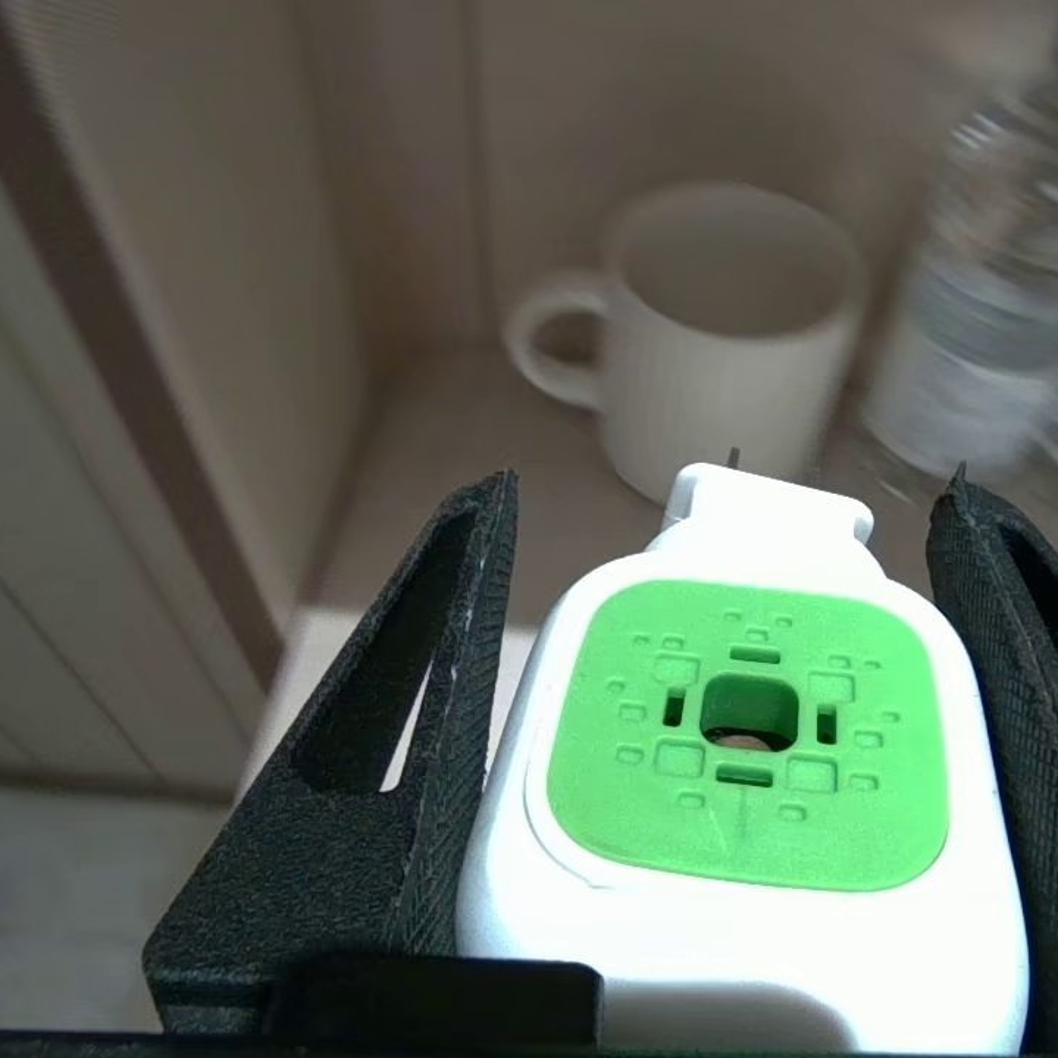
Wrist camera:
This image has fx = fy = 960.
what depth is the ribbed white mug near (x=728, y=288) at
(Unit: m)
Roughly 0.368 m from the viewpoint.
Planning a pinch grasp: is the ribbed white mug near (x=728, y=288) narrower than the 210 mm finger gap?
Yes
